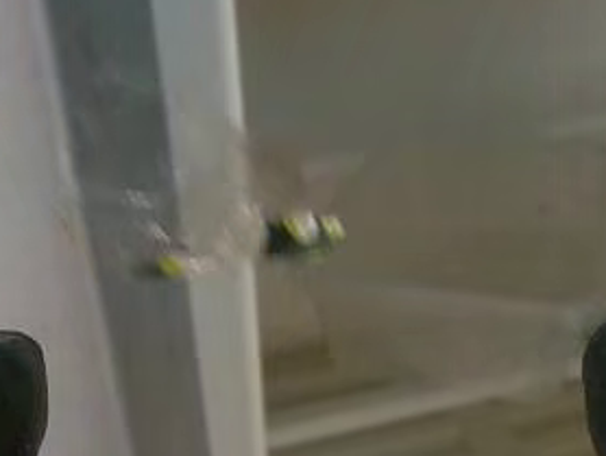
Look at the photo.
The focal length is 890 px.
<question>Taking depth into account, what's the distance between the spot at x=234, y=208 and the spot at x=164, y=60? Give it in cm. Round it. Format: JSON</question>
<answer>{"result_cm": 4}</answer>
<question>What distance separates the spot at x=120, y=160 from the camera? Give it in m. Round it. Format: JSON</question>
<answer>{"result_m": 0.18}</answer>
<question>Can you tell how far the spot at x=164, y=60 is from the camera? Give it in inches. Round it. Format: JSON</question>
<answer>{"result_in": 7}</answer>
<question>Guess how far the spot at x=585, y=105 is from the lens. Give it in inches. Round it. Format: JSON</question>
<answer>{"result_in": 24}</answer>
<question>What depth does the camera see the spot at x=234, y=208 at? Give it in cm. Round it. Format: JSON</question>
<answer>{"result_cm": 19}</answer>
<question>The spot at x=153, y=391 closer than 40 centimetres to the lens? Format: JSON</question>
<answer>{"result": true}</answer>
